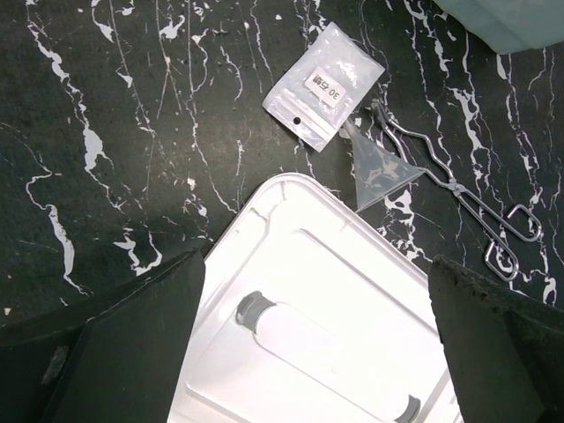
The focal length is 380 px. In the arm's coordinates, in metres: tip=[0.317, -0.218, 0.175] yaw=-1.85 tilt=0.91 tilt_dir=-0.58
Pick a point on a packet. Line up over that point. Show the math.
Packet: pixel (324, 86)
Spot straight below the gripper: (244, 234)
Offset right in the picture ≈ 0.061 m
Offset up in the picture ≈ 0.116 m
Picture right, in the arm's axes = (cos(yaw), sin(yaw)) = (cos(-1.85), sin(-1.85)) = (-0.276, -0.961)
Picture up, in the arm's axes = (-sin(yaw), cos(yaw)) = (0.961, -0.276)
Move = offset right × picture right + offset up × picture up = 0.061 × (-0.276, -0.961) + 0.116 × (0.961, -0.276) = (0.095, -0.091) m
Target = tip + move = (0.317, -0.218) + (0.095, -0.091) = (0.412, -0.309) m
Length of the move = √(0.095² + (-0.091)²) = 0.132 m
Lined up before moving (within 0.02 m)? 0.132 ≥ 0.02, so no
